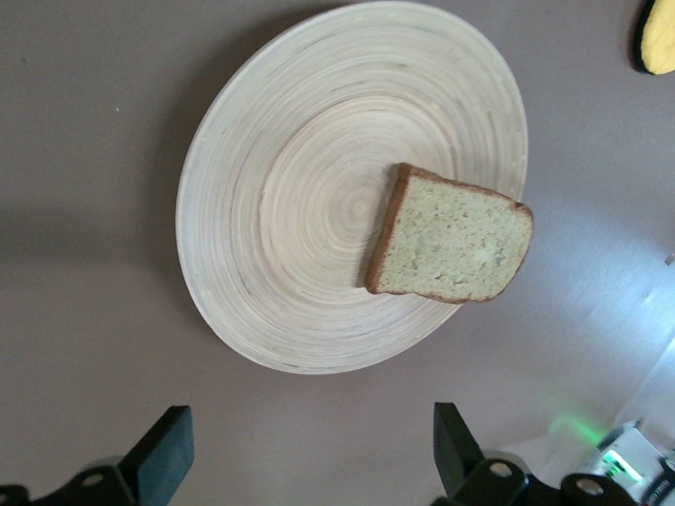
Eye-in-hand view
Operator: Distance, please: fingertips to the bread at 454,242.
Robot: 24.0 centimeters
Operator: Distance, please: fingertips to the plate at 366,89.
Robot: 22.2 centimeters
